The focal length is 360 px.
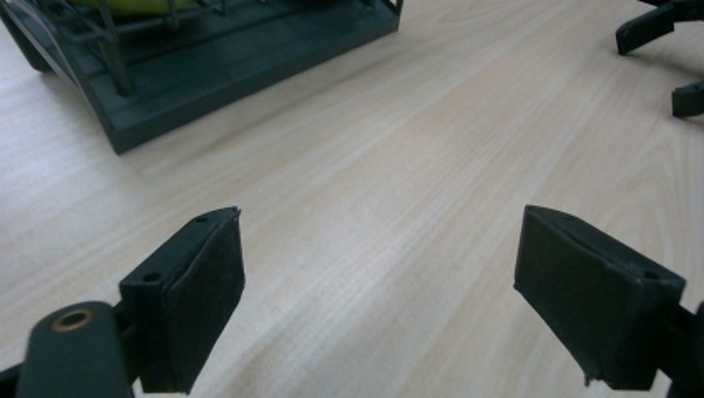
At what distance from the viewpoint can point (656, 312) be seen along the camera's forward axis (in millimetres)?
61

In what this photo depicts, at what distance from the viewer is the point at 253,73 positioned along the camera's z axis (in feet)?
0.673

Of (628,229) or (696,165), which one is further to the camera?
(696,165)

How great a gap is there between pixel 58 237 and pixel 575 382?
0.657 ft

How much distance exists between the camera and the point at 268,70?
0.212m

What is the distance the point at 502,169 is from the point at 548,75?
13.4 centimetres

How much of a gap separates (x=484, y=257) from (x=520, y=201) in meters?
0.045

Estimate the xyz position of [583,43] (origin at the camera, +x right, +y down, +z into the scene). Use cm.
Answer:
(21.5, -14.2, 32.8)

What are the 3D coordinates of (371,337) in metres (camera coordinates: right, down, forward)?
(0.007, 0.050, 0.128)

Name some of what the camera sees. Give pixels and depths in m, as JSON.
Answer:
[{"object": "basket", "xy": [208, 67], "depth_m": 0.195}]

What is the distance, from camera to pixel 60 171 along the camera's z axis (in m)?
0.160

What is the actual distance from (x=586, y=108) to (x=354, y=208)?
19.6 centimetres

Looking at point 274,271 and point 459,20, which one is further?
point 459,20

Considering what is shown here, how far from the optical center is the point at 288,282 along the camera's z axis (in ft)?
0.454

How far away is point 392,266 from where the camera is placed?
0.149m

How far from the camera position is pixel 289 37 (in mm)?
229

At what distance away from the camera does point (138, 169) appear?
16.6 centimetres
